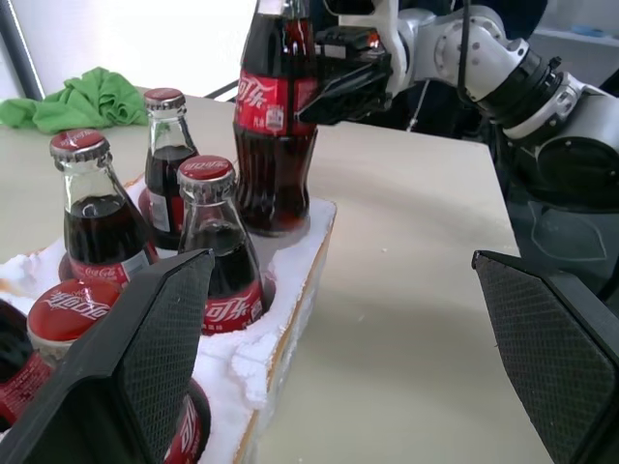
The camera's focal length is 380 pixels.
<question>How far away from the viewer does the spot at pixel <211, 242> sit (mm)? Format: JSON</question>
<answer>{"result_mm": 205}</answer>
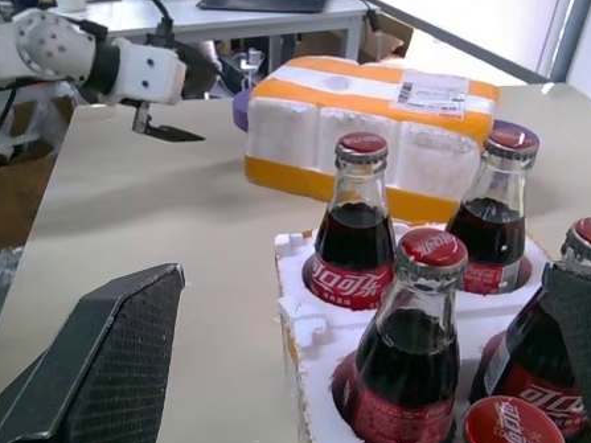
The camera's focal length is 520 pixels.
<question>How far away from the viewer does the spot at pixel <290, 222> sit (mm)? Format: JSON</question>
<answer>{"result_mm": 552}</answer>
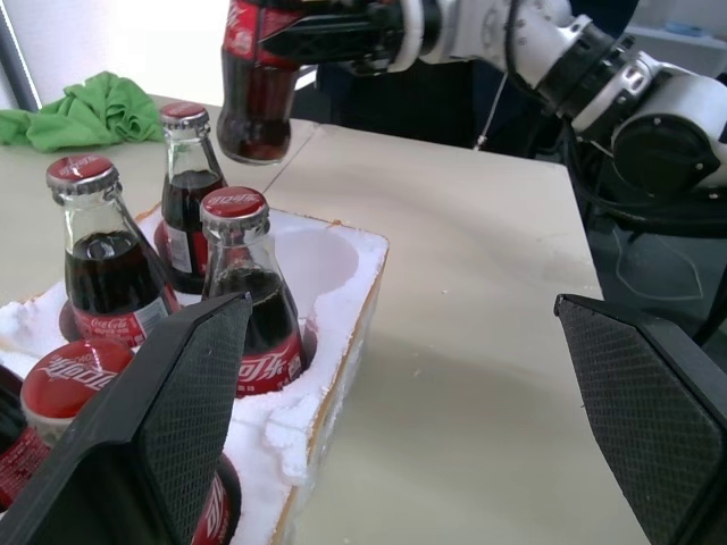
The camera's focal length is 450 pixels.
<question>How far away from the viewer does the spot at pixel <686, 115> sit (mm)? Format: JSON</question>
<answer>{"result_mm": 266}</answer>
